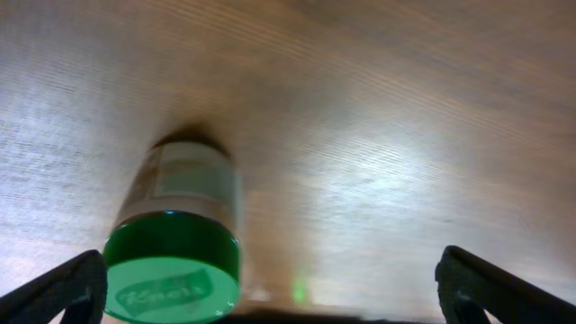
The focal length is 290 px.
[request] Less than 29 cm from the camera: is that where the loose jar seen at (171, 261) is? Reply YES or NO.
[reply] YES.
[request] Can you tell how far the spot at pixel (317, 218) is from the camera?
[reply] Approx. 24.0 cm.
[request] Can you tell how far the spot at pixel (56, 242) is from the camera?
[reply] Approx. 22.2 cm.
